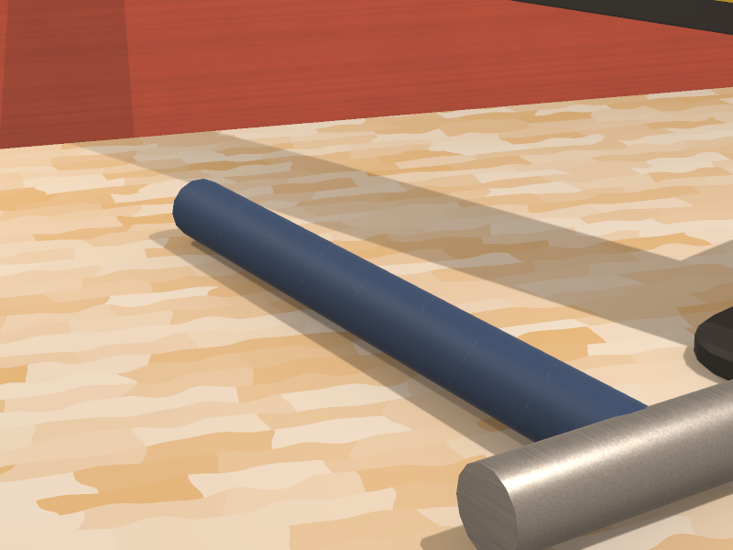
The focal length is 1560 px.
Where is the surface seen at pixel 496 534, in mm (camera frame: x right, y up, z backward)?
(33, -66, -398)

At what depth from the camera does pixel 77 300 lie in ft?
1.929

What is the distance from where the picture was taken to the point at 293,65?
877 mm

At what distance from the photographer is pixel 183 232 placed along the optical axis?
64.6 cm

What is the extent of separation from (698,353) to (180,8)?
0.433 metres

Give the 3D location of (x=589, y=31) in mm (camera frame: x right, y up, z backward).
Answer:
(131, 143, -914)

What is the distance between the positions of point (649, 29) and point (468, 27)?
4.42 inches

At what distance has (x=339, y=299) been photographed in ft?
1.758

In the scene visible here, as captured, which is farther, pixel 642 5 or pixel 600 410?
pixel 642 5

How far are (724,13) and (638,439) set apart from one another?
0.213m

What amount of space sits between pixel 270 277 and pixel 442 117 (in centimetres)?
27.9

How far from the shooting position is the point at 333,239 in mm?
647

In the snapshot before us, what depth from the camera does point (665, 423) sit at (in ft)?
1.374

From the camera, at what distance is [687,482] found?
1.374ft

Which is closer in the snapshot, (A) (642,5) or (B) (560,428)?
(B) (560,428)

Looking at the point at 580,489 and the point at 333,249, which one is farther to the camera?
the point at 333,249

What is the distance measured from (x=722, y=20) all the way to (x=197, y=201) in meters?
0.216

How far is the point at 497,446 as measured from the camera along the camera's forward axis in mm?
465

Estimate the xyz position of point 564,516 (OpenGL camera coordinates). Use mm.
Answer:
(50, -61, -396)

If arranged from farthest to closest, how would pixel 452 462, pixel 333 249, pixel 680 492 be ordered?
pixel 333 249, pixel 452 462, pixel 680 492

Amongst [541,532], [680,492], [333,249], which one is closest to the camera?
[541,532]

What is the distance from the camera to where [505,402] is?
1.509 ft

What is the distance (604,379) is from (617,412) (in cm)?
8.2
